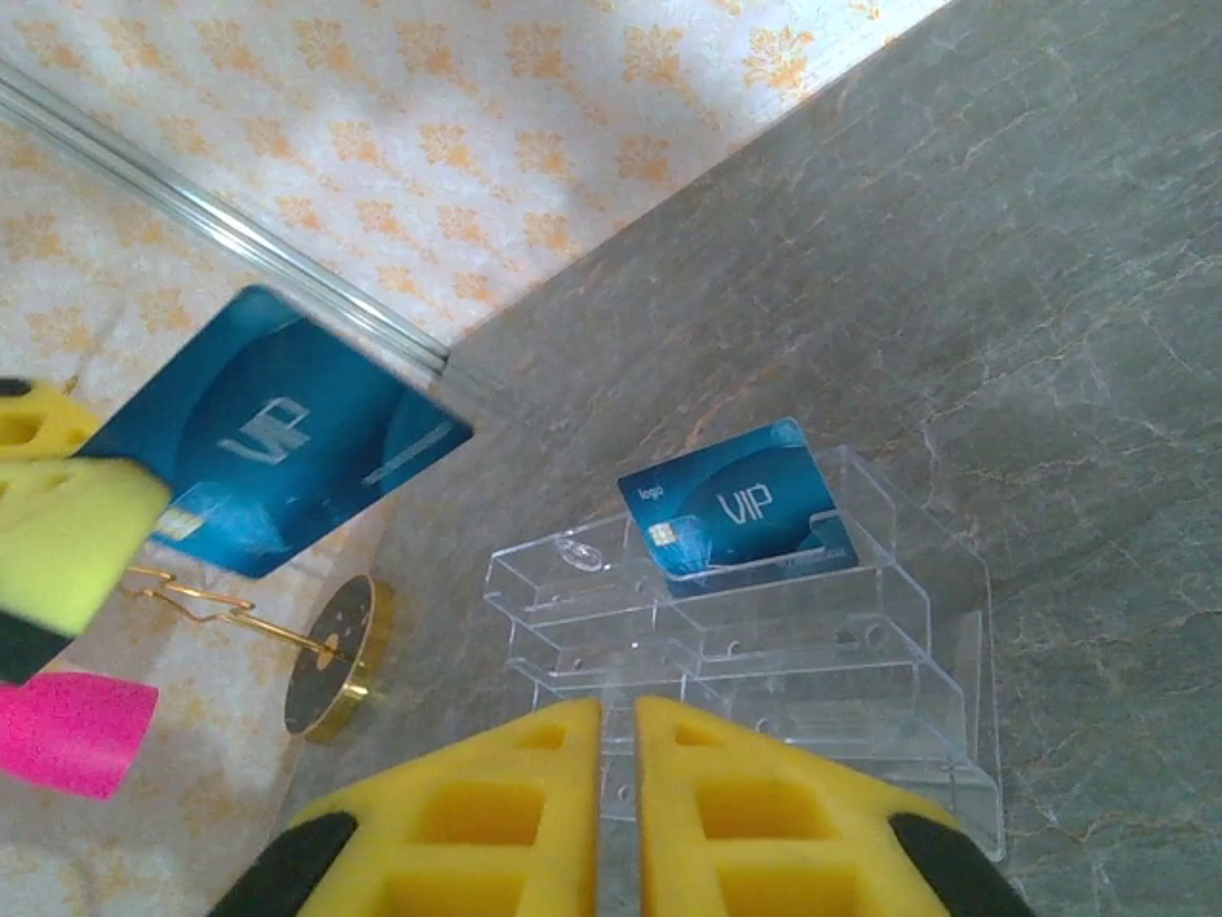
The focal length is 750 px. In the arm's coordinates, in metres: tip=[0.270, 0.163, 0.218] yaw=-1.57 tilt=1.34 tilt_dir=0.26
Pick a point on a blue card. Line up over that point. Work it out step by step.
Blue card: at (273, 428)
Spot straight below the gripper: below the image
Gap right in the image: about -0.060 m
Gap up in the image: about 0.072 m
Image right, in the arm's axes = (cos(yaw), sin(yaw)) = (cos(-1.57), sin(-1.57)) = (0.001, -1.000)
Image up, in the arm's axes = (-sin(yaw), cos(yaw)) = (1.000, 0.001)
Move = gap right * image right + gap up * image up = -0.060 * (0.001, -1.000) + 0.072 * (1.000, 0.001) = (0.072, 0.060) m
Target = tip + move = (0.270, 0.163) + (0.072, 0.060) = (0.342, 0.223) m
Length of the move = sqrt(0.072^2 + 0.060^2) = 0.094 m
Lined up to begin with (within 0.02 m)? 0.094 >= 0.02, so no
